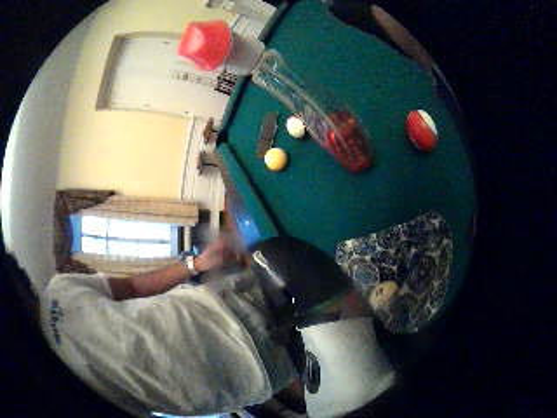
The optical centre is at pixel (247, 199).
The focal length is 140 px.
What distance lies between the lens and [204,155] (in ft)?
7.564

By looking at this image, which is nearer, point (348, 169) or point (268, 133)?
point (348, 169)

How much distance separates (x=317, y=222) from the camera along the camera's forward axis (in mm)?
249

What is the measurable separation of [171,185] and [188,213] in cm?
59.2

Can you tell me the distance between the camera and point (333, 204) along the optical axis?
0.735 feet

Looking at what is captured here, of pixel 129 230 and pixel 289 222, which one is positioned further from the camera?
pixel 129 230

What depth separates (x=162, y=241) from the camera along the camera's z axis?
220.4 centimetres

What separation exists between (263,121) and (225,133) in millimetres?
403

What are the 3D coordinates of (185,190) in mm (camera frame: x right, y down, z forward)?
(-1106, -168, 2291)

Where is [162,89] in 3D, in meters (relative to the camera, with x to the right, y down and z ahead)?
(-1.434, -1.882, 1.616)

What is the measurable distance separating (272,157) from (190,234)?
253.8 cm

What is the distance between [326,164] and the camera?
0.240 meters

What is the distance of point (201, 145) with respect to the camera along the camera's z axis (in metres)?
2.250

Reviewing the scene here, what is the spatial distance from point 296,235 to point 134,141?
8.864 ft

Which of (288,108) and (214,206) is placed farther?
(214,206)

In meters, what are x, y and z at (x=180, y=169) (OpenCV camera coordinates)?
(-1.173, -0.532, 2.189)

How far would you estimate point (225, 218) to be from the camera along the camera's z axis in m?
2.663

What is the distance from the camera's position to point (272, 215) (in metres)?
0.366

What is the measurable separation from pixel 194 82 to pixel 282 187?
2.631 m

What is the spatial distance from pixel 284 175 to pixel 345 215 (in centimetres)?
18.1

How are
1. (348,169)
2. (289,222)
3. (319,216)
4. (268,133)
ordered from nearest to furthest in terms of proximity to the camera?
(348,169), (319,216), (289,222), (268,133)

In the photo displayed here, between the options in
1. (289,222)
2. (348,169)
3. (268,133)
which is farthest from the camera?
(268,133)

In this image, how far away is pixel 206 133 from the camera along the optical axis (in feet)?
6.433
